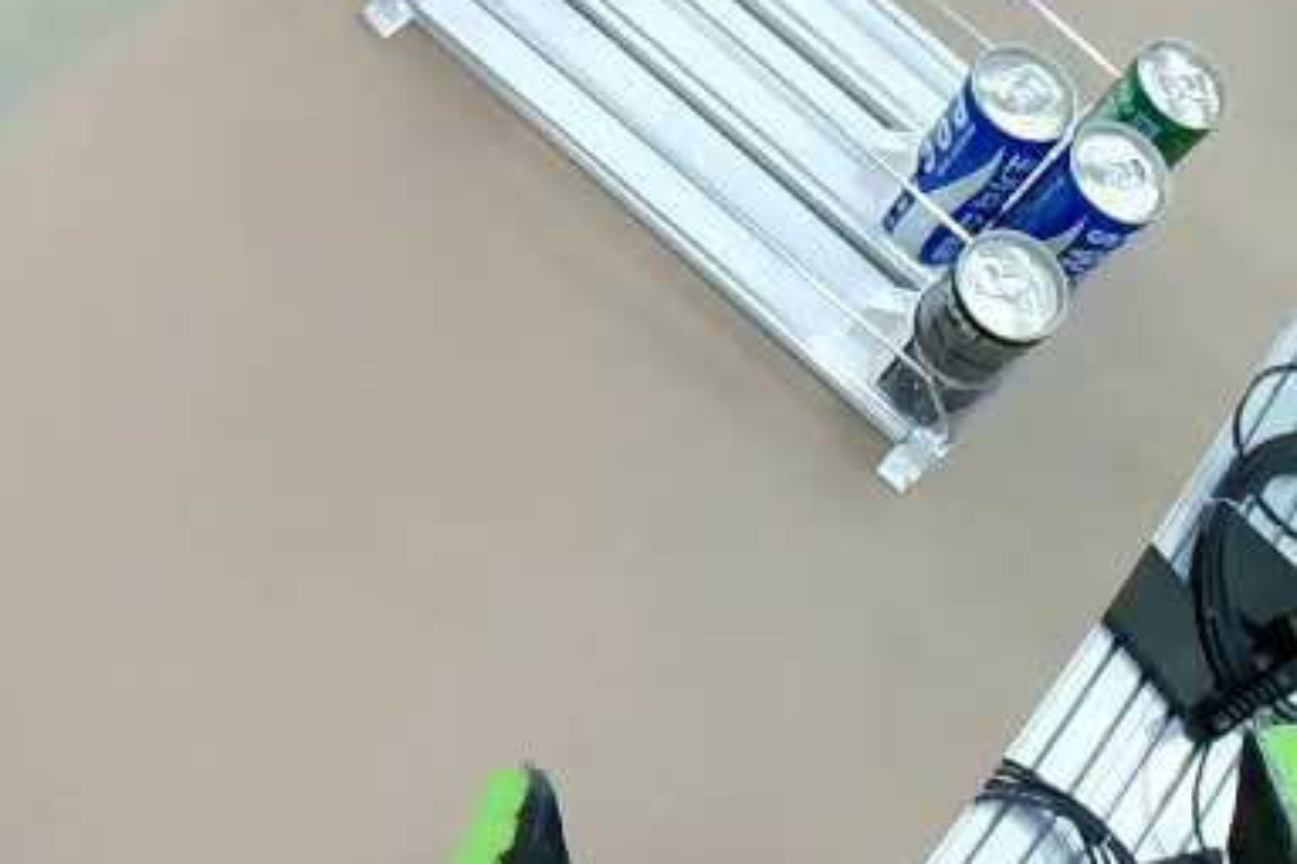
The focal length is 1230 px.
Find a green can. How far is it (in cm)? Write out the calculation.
Position in the image: (1170, 93)
Endpoints: (1128, 72), (1200, 139)
Apparent span = √((1200 - 1128)² + (139 - 72)²) = 98 px
Physical span ≈ 4.7 cm
Distance = focal length × physical span / apparent span = 1230 × 4.7 / 98 = 59.0 cm
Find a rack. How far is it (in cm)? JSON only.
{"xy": [672, 25], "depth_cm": 65.6}
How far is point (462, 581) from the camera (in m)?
0.535
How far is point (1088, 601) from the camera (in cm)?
62.1
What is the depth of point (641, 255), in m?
0.611
